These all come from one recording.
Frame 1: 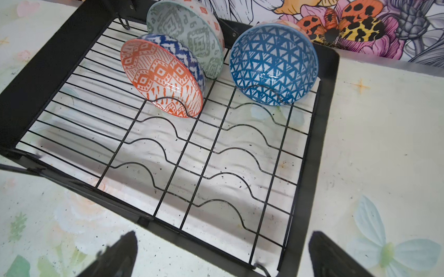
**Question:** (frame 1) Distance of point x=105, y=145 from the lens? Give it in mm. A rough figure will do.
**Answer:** 272 mm

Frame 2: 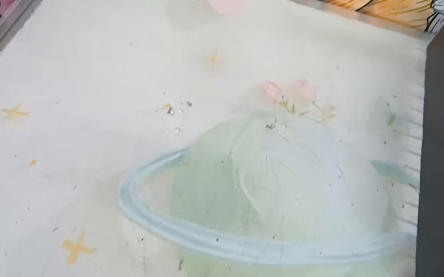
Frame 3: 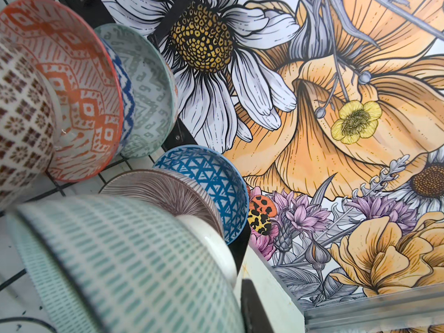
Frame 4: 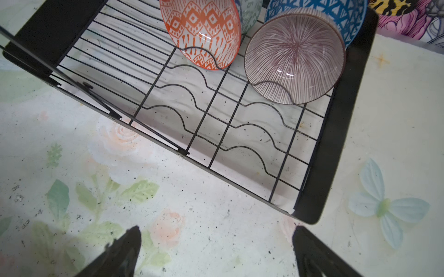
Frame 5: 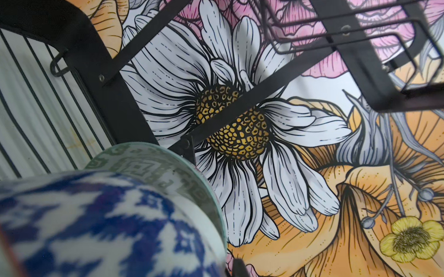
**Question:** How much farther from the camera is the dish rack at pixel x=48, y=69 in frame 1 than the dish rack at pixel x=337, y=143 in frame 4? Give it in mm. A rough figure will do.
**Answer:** 96 mm

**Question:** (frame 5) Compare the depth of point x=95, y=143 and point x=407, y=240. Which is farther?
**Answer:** Point x=407, y=240

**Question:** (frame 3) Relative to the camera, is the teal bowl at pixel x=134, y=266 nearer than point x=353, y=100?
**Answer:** Yes

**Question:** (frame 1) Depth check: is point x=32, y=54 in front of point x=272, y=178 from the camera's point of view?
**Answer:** No

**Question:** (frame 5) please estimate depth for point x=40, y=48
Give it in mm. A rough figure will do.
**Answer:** 196 mm

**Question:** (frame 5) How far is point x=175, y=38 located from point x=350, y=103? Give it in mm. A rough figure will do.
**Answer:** 217 mm

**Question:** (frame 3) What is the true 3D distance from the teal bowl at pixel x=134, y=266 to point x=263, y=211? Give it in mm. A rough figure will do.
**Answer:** 371 mm

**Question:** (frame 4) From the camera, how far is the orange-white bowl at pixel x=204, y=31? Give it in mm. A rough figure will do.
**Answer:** 248 mm

